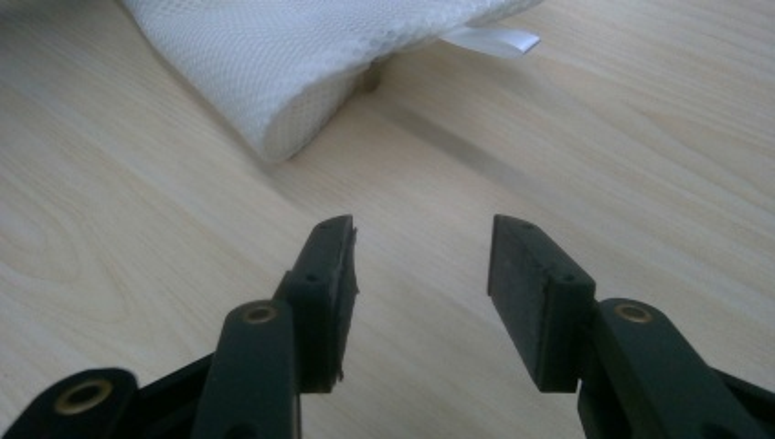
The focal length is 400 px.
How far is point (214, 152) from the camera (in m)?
0.184
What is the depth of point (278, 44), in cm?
18.9
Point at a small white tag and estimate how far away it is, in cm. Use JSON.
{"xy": [494, 39], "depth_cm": 17.9}
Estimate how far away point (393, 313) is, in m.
0.151
